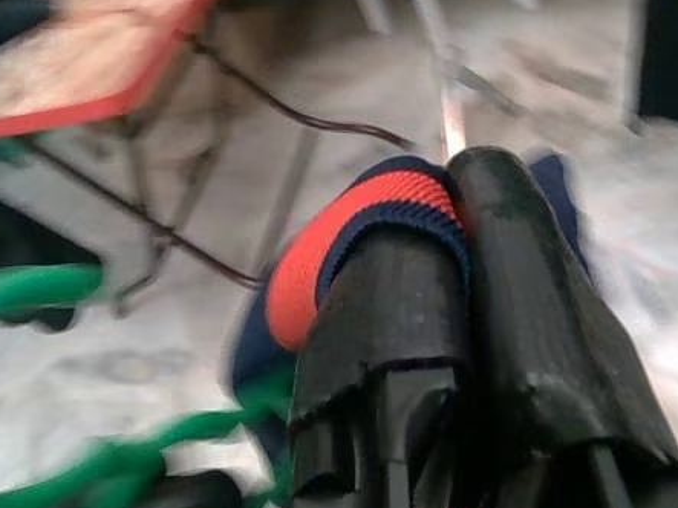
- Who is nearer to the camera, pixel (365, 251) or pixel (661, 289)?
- pixel (365, 251)
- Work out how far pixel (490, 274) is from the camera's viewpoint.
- around 64mm
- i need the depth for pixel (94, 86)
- around 562mm
